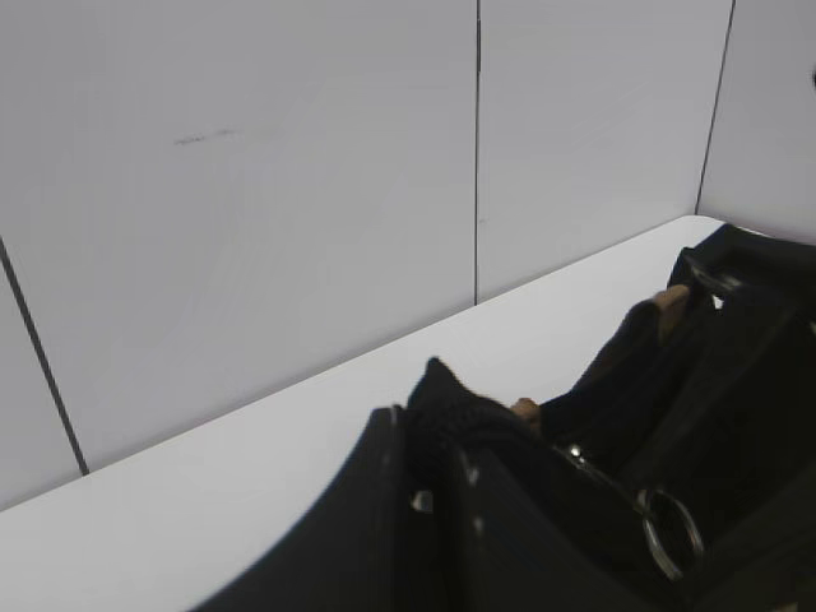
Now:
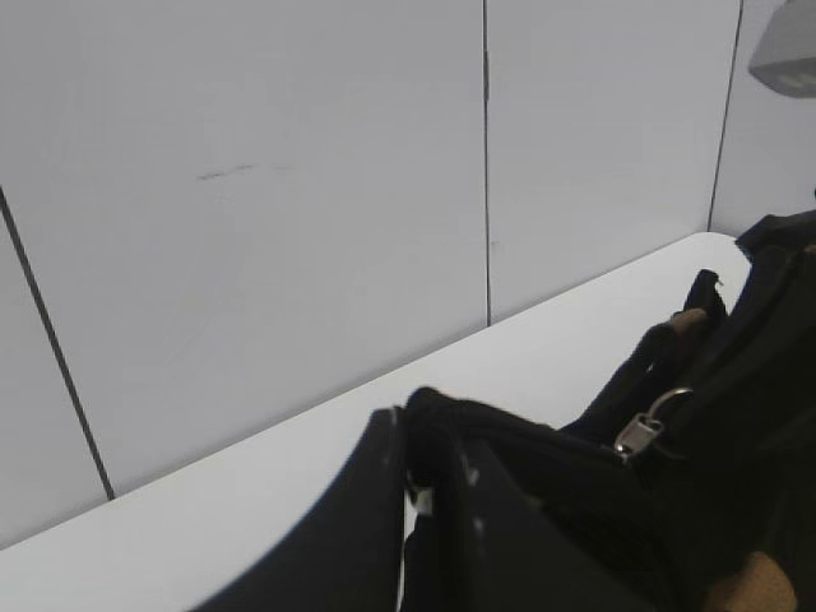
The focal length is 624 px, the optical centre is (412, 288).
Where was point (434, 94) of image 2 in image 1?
[424, 64]
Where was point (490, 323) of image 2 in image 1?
[477, 301]
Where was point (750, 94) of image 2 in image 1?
[742, 76]
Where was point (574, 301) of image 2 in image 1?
[561, 282]
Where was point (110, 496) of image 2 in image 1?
[83, 471]
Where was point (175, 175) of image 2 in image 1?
[153, 139]
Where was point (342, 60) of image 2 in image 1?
[330, 24]
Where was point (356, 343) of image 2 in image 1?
[340, 320]
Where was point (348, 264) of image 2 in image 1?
[333, 238]
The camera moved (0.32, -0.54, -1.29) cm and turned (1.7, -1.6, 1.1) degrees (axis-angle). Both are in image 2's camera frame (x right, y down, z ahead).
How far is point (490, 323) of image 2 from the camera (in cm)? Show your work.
In image 1: (477, 301)
Lens distortion: small
With the camera's turn undone = (477, 301) rotated by (-1.7, 1.6, -1.1) degrees = (495, 318)
Parallax in x = 495 - 490 = 5 px, too small to triangulate
Estimated depth ≈ 71.9 cm
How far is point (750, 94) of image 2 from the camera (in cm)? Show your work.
In image 1: (742, 76)
Lens distortion: small
With the camera's turn undone = (742, 76) rotated by (-1.7, 1.6, -1.1) degrees = (757, 87)
Parallax in x = 757 - 750 = 7 px, too small to triangulate
Estimated depth ≈ 81.1 cm
